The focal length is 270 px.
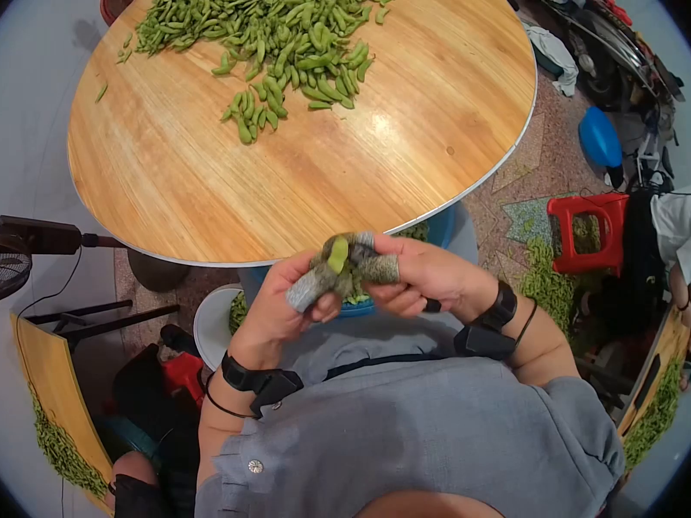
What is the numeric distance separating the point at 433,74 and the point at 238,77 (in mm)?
301

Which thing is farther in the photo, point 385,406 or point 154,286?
point 154,286

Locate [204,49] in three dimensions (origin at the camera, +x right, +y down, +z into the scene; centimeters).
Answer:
(-24.9, -37.2, 30.8)

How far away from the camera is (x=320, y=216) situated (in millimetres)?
314

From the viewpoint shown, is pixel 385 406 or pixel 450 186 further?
pixel 450 186

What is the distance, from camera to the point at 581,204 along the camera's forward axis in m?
0.933

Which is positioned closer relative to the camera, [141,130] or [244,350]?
[244,350]

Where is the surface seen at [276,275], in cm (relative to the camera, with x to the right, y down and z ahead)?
(-6.6, 1.6, 24.5)

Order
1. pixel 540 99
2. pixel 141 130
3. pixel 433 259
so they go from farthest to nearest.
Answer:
pixel 540 99
pixel 141 130
pixel 433 259

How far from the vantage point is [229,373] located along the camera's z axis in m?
0.265

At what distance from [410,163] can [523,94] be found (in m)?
0.283

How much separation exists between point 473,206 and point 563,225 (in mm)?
502

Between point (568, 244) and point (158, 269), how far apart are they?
197.7cm

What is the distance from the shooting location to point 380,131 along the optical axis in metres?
0.314

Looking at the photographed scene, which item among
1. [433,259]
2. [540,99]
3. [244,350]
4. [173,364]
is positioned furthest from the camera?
[540,99]

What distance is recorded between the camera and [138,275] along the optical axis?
1.061 metres

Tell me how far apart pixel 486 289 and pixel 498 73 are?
0.376 meters

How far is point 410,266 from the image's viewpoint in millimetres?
218

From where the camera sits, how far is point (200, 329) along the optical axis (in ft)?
2.293

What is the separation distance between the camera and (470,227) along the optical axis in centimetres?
55.6

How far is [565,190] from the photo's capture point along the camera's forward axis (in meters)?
1.080

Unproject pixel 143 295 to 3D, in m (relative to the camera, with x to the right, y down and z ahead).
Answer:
(-1.048, 0.201, 1.077)

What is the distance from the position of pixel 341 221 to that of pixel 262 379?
0.211 meters
